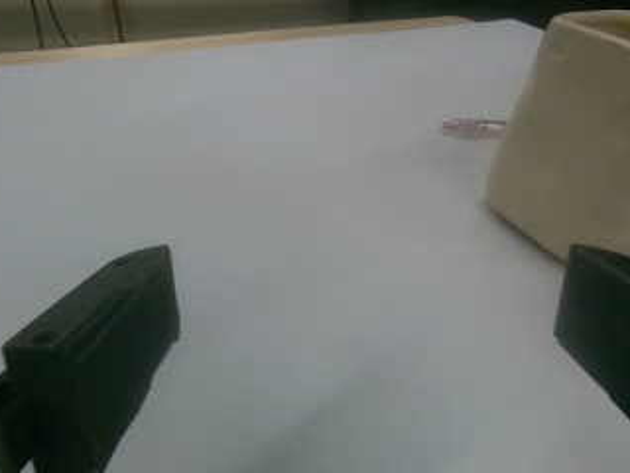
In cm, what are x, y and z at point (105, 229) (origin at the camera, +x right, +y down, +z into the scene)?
(-10.6, -0.4, 21.9)

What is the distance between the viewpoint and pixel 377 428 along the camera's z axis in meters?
0.154

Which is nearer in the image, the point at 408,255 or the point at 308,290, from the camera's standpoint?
the point at 308,290

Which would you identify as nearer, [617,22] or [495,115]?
[617,22]

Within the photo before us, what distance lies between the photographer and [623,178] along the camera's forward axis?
0.185 m

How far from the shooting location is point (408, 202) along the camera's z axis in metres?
0.262

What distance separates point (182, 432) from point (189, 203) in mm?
129

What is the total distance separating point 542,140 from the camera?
0.211 metres

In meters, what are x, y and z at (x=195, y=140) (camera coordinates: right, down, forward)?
(-0.081, -0.065, 0.293)

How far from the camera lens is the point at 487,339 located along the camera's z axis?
18.9 centimetres

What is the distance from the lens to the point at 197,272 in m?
0.203

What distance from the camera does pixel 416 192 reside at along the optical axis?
0.271m

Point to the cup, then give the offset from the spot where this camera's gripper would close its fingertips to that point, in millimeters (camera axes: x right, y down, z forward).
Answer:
(611,127), offset (116, -55, 68)

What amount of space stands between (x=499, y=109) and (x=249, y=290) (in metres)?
0.309

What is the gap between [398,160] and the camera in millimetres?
298

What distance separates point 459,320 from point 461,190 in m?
0.112

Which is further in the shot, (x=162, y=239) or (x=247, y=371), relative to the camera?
(x=162, y=239)

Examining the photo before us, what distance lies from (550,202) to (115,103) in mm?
301
